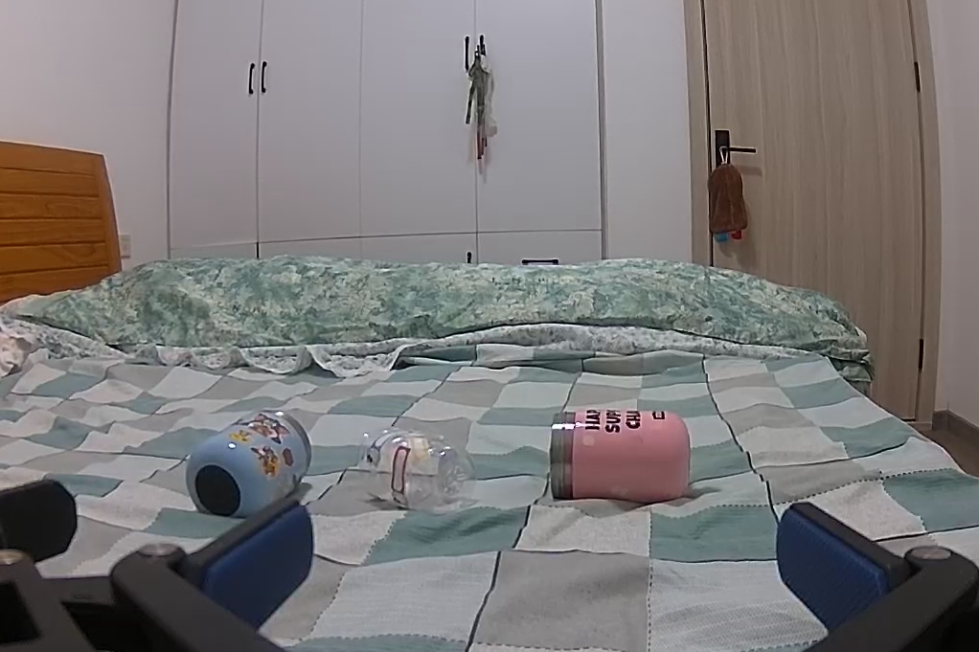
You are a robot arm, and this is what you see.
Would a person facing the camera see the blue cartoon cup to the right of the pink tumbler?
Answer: yes
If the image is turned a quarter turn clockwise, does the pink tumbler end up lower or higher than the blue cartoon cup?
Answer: lower
